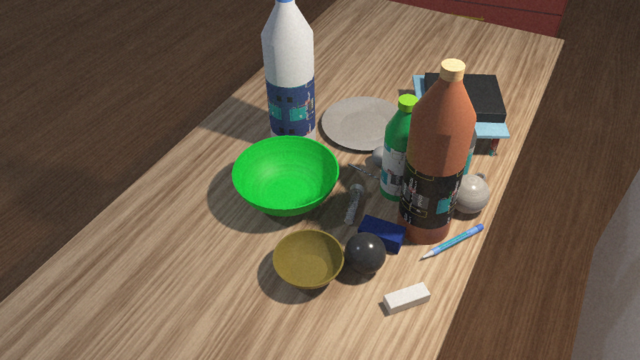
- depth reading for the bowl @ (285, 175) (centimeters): 96.6
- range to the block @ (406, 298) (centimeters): 76.2
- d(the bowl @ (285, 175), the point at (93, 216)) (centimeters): 111.6
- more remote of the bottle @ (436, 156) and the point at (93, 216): point at (93, 216)
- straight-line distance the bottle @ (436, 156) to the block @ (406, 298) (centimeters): 21.1
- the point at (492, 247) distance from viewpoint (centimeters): 169.1
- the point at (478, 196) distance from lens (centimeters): 85.5
